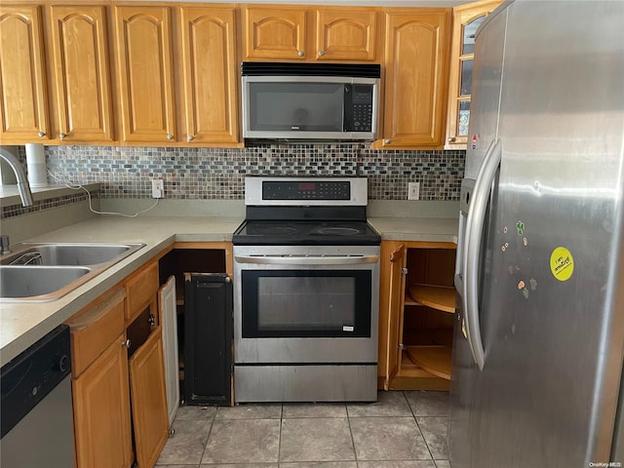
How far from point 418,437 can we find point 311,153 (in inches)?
64.7

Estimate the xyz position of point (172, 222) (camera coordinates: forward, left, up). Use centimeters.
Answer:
(263, 79, 6)

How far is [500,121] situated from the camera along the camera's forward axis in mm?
1301

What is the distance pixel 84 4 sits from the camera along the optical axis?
2.35 metres

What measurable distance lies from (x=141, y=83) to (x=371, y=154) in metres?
1.35

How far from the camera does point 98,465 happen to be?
4.64 ft

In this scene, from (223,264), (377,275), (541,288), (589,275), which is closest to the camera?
(589,275)

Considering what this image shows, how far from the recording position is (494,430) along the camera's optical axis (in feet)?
4.42

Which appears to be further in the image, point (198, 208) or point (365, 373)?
point (198, 208)

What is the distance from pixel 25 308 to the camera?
1.20 m

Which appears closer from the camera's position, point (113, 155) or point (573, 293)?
point (573, 293)

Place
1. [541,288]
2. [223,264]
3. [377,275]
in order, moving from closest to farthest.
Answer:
[541,288] → [377,275] → [223,264]

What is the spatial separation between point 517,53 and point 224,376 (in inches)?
75.9

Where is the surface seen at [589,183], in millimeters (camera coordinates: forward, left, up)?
(892, -528, 96)

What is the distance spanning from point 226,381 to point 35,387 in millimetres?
1385

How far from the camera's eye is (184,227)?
8.08 feet

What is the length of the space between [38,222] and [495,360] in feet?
6.75

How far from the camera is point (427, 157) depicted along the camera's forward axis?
2.84 metres

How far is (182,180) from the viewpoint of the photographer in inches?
111

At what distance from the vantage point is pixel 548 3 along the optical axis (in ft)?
3.41

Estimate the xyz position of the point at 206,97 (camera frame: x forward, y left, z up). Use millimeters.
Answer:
(2471, 558, 718)

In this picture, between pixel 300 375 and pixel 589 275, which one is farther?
pixel 300 375

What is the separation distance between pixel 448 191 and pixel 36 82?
7.71ft
